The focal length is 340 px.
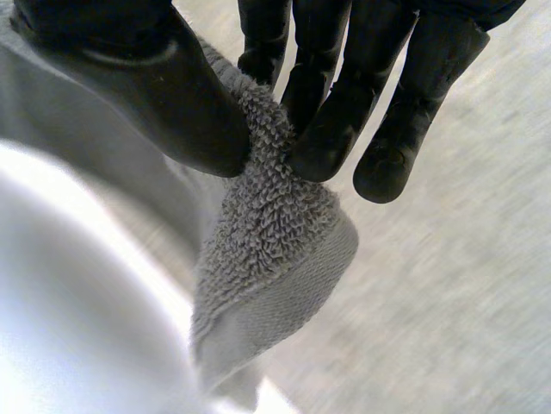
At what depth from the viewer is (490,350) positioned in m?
0.503

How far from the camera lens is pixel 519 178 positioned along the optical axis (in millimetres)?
512

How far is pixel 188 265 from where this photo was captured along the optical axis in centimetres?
65.9

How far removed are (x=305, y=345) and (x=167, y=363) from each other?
0.229m

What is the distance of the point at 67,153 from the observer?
0.771m

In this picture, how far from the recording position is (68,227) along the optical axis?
23.01 inches

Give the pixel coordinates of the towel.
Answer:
(268, 250)

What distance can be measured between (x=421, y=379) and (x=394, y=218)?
255mm

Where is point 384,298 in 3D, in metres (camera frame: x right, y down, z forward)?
(0.183, 0.154, 0.552)

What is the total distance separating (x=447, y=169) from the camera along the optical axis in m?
0.541

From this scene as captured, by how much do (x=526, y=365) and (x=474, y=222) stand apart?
0.215 m

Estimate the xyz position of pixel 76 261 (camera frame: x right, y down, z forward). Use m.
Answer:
(-0.309, 0.091, 0.531)

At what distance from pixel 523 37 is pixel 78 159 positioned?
877 millimetres

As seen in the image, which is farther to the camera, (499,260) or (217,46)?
(217,46)

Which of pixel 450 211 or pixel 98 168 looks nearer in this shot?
pixel 450 211

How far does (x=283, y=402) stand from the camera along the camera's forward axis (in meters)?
0.568

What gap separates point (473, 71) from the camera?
0.542 meters
